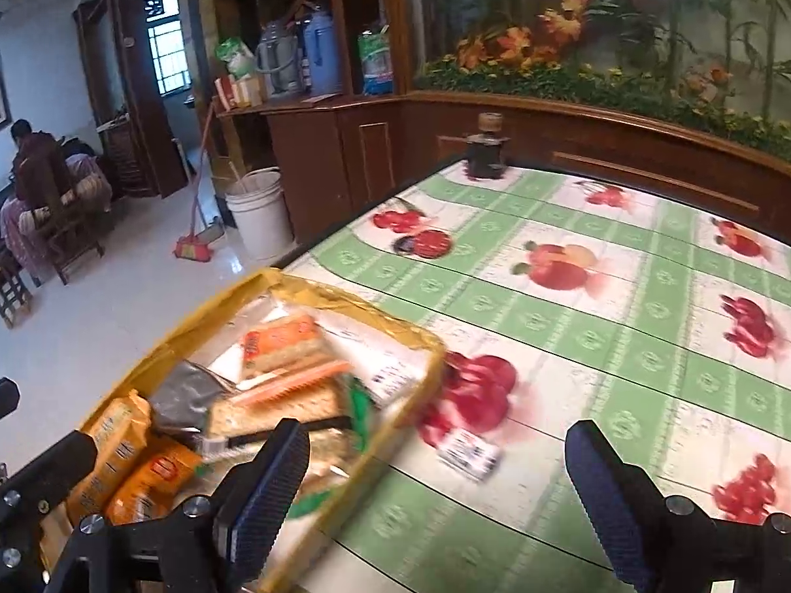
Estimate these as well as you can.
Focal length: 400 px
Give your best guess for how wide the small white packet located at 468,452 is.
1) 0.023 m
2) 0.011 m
1)
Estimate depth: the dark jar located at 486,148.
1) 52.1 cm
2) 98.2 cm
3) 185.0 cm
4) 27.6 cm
1)
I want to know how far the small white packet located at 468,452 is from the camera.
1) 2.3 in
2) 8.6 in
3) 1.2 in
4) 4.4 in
2)
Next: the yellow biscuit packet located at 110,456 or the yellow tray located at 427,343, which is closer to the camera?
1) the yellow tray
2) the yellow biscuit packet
2)
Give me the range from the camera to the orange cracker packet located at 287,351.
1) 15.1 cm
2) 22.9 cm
2)
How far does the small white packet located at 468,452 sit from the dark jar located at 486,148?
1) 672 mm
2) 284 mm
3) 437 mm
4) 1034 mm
3)
